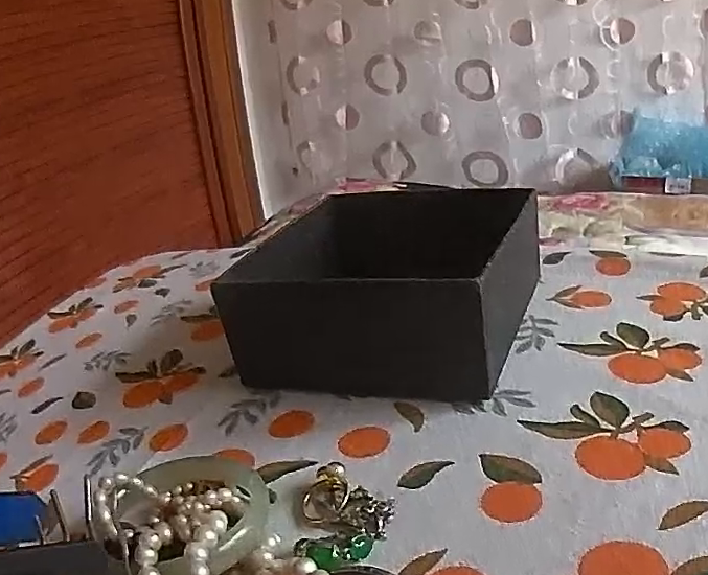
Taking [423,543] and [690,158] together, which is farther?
[690,158]

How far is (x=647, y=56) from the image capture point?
1836 millimetres

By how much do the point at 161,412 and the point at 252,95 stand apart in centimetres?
228.2

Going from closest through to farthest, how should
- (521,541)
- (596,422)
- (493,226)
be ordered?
(521,541) < (596,422) < (493,226)

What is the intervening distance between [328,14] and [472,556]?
227.8 cm

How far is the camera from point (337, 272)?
39.3 centimetres

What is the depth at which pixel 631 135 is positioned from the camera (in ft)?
6.380

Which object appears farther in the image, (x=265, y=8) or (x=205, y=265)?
(x=265, y=8)

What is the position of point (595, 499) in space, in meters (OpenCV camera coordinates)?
(0.081, 0.071, 0.199)

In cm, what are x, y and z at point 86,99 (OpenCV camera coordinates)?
(-51.5, -37.2, 111.5)

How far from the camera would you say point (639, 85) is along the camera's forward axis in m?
1.885

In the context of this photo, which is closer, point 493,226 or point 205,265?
point 493,226

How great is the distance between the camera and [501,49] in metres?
2.009

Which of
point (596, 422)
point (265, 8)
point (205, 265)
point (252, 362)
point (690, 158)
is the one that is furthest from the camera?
point (265, 8)

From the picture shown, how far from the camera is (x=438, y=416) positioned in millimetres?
263

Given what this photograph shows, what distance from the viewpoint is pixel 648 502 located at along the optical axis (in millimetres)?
192

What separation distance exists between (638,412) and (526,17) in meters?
1.985

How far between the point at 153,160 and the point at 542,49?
1298 millimetres

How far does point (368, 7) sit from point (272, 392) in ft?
6.859

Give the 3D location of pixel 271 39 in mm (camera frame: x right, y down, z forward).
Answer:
(-345, -941, 2303)

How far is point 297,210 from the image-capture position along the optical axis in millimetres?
1563

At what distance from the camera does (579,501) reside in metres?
0.200
